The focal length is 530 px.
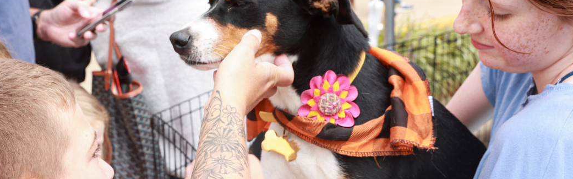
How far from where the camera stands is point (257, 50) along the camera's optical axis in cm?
158

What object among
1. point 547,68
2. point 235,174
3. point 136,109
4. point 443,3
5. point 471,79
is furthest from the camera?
point 443,3

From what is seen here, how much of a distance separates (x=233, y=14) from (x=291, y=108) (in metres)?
0.36

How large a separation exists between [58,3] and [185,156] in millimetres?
1676

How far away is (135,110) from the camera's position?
7.92ft

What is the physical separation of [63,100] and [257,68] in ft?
1.58

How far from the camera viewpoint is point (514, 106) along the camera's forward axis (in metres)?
1.67

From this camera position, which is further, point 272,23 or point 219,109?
point 272,23

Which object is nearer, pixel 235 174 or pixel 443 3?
pixel 235 174

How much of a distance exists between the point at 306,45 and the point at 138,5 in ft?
3.84

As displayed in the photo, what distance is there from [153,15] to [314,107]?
1.25 metres

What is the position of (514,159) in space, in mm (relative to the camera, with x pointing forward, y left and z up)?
(1296, -536, -165)

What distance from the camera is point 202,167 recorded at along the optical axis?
3.78 feet

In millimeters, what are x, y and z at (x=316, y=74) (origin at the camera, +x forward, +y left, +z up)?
(1666, -92, 47)

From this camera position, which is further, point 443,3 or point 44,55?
point 443,3

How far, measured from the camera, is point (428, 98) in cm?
156

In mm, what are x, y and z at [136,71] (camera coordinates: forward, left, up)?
(2602, 749, 90)

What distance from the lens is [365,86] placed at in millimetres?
1651

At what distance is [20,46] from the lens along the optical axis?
6.99 feet

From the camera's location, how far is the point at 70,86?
1.31 metres

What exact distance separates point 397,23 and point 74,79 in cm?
446

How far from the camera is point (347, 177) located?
160cm

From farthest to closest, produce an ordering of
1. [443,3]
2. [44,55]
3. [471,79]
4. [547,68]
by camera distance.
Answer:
[443,3] → [44,55] → [471,79] → [547,68]
